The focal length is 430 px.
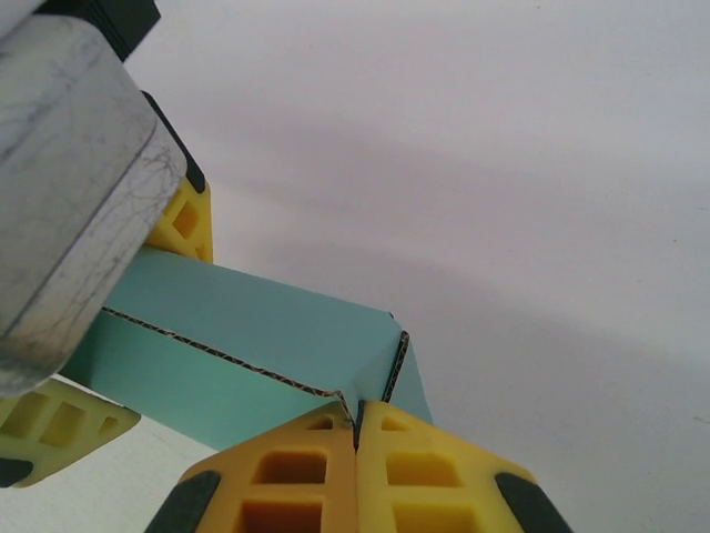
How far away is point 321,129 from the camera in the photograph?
330 millimetres

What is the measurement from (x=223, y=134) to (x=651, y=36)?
0.323 m

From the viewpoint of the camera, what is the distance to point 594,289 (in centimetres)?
20.6

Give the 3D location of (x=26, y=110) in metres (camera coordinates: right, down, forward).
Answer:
(-0.044, -0.021, 0.058)

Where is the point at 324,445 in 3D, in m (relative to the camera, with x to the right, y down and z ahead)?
(-0.006, 0.030, 0.073)

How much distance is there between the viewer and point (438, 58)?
0.340 meters

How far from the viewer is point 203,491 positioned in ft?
0.198

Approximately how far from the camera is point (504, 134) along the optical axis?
27.7 centimetres

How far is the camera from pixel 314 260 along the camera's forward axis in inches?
10.30

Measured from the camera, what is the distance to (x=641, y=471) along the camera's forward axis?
163 millimetres

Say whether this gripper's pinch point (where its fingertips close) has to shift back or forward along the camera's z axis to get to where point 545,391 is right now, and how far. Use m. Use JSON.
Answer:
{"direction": "forward", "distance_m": 0.094}

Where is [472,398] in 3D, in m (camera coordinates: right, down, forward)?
(0.051, 0.059, 0.194)

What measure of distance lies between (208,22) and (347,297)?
0.429 meters

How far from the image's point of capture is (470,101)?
30.3 cm

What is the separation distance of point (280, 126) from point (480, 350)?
0.240 meters

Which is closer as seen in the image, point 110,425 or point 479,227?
point 110,425

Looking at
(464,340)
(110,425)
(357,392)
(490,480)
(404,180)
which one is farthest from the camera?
(404,180)

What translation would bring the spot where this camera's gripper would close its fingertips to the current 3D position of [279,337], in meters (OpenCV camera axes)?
(-0.019, -0.019, 0.007)

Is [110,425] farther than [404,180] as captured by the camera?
No

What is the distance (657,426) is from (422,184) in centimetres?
17.2

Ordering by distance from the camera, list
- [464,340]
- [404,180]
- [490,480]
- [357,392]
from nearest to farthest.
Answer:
[490,480] < [357,392] < [464,340] < [404,180]

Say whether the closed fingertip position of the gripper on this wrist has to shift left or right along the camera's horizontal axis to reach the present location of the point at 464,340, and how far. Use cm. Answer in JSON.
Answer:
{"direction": "right", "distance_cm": 5.1}

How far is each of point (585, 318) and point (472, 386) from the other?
0.062 meters

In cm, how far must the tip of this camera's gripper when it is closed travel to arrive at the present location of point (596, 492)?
12.4

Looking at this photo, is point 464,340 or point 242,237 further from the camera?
point 242,237

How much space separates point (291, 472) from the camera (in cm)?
7.4

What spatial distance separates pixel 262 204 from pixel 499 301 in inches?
6.78
